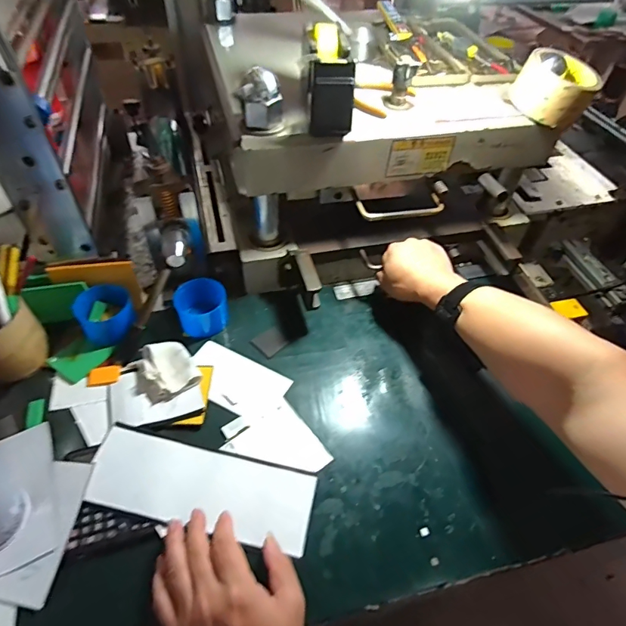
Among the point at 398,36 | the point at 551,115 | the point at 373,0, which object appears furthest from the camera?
the point at 373,0

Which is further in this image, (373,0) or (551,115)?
(373,0)

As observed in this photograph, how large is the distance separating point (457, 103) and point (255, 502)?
54.0 centimetres

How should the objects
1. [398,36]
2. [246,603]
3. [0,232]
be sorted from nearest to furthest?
1. [246,603]
2. [0,232]
3. [398,36]

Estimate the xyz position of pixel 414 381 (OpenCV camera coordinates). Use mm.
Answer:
(129, 87, 559)

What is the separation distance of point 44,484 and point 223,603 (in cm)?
22.8

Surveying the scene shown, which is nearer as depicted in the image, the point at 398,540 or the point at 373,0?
the point at 398,540

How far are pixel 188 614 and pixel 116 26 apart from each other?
101.30 inches

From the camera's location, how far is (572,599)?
3.992ft

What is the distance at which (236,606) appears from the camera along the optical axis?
34.7 centimetres

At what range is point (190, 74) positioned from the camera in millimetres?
872

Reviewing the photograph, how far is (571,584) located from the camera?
1219 mm

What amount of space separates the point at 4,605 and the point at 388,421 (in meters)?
0.40

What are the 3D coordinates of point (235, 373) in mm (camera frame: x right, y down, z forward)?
(-97, 75, 552)

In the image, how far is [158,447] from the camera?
0.48 m

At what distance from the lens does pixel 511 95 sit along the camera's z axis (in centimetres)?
56.8

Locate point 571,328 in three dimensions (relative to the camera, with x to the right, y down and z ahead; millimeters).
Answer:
(223, 13, 381)

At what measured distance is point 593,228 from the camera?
0.75 meters

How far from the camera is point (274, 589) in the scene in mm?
380

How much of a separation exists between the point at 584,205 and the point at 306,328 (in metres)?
0.51

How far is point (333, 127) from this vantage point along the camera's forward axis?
488 mm

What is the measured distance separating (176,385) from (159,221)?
0.680 feet

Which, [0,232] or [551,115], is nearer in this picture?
[551,115]
